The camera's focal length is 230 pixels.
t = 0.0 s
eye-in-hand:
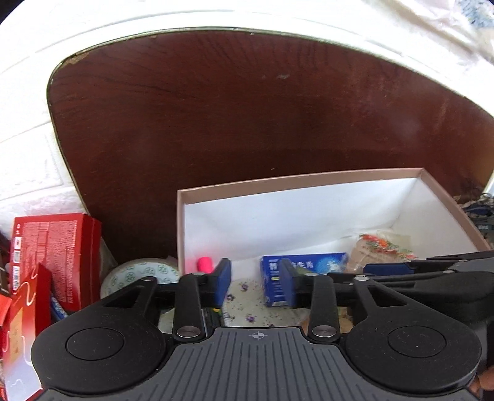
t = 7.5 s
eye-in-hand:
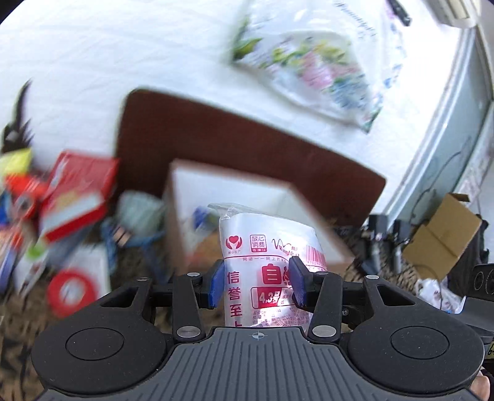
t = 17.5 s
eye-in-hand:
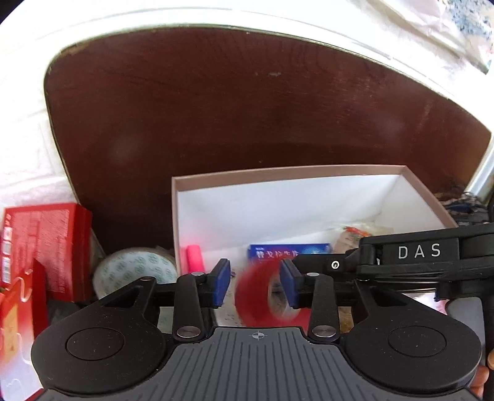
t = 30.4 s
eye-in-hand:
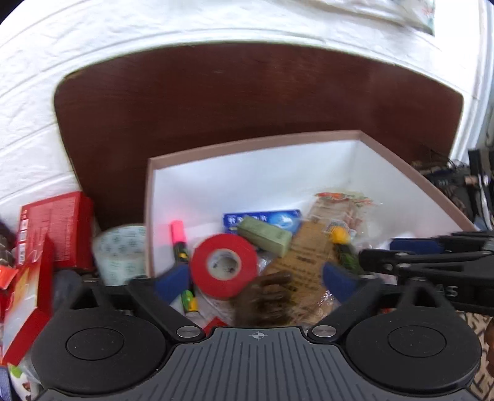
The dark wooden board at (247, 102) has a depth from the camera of 10.6 in.
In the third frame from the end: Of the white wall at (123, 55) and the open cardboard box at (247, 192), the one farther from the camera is the open cardboard box.
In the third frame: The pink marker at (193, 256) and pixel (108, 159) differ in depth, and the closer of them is pixel (108, 159).
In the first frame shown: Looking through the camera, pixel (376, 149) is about 9.6 in away.
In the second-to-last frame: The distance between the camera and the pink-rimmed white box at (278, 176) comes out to 8.8 in.
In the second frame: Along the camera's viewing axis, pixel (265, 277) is 5.3 in out.
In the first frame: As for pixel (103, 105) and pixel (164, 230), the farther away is pixel (164, 230).
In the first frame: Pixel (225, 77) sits 6.3 in from the camera.
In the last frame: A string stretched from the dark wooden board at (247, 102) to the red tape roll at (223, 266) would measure 7.8 in.
